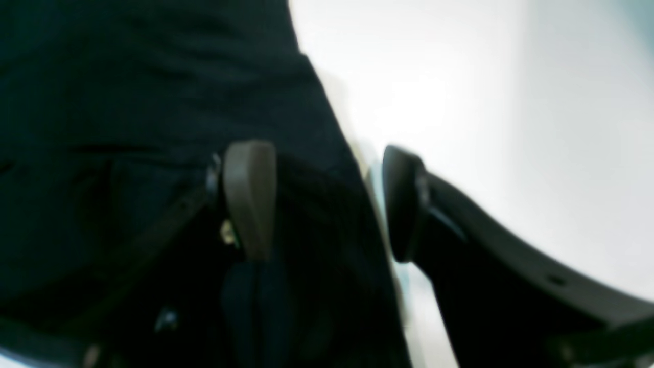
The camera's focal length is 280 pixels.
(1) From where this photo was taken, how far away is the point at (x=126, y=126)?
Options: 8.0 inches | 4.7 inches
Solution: 4.7 inches
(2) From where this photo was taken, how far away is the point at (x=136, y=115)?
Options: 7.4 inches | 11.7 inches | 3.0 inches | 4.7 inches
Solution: 4.7 inches
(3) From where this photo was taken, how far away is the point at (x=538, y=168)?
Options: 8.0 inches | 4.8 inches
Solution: 4.8 inches
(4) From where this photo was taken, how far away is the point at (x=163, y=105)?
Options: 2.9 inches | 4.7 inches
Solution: 4.7 inches
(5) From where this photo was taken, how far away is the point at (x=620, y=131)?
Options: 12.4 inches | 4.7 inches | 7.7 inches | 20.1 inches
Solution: 4.7 inches
